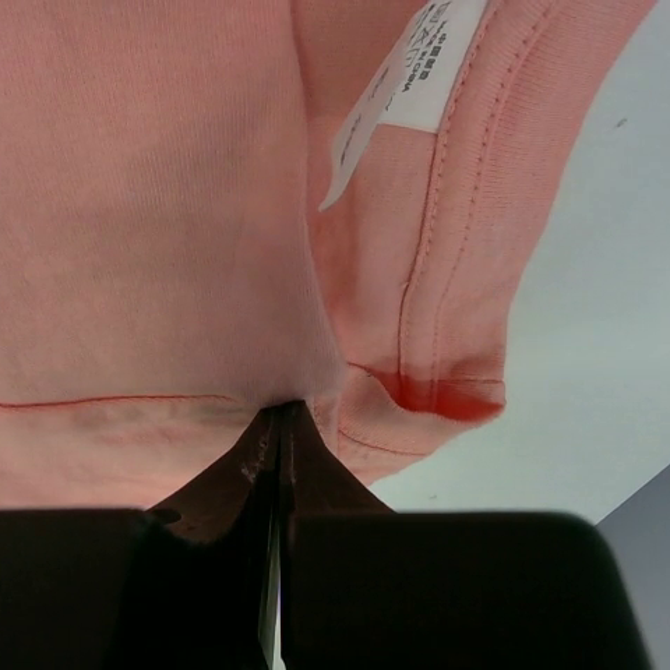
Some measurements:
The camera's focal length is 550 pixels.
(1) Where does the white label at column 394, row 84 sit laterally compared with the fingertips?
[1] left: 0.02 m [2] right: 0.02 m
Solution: [2] right: 0.02 m
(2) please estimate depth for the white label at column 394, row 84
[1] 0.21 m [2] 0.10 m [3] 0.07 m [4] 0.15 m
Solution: [2] 0.10 m
